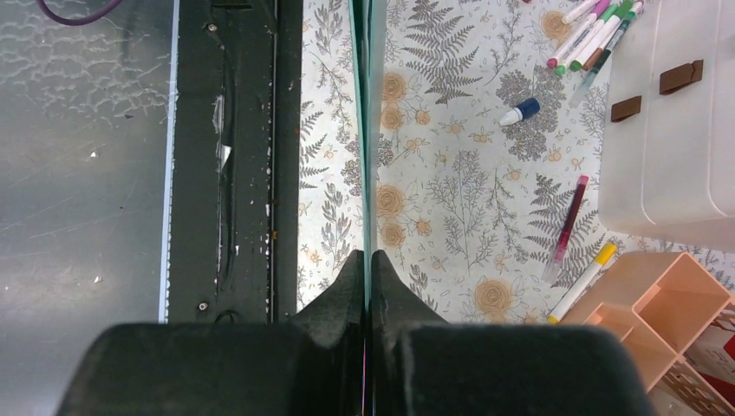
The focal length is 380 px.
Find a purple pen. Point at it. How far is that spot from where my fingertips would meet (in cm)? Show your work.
Where the fingertips would meet: at (369, 258), depth ≈ 14.9 cm
Purple pen: at (552, 268), depth ≈ 45.4 cm
Forward = object depth − fingertip depth = 45.4 − 14.9 = 30.5 cm
Right of the fingertips ≈ 22.2 cm
Down from the fingertips ≈ 5.0 cm
Total distance = √(forward² + right² + down²) = √(30.5² + 22.2² + 5.0²) = 38.1 cm
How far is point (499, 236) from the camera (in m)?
0.46
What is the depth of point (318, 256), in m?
0.45
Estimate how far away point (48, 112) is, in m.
0.47
